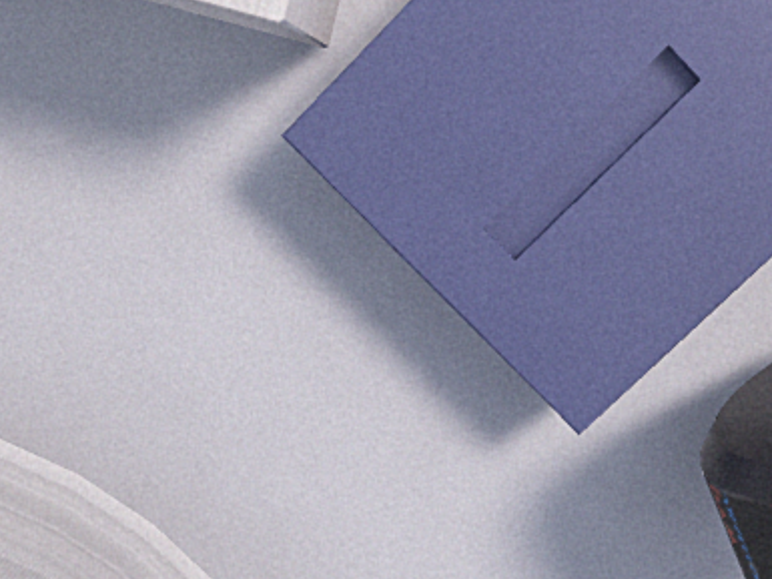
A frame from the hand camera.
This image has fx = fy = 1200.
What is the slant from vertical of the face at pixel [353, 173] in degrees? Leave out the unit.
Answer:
90
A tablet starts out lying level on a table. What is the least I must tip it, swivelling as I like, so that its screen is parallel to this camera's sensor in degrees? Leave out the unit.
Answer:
8
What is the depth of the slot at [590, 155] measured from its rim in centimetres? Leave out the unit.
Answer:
0.4
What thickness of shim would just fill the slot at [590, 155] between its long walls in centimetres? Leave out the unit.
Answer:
0.8
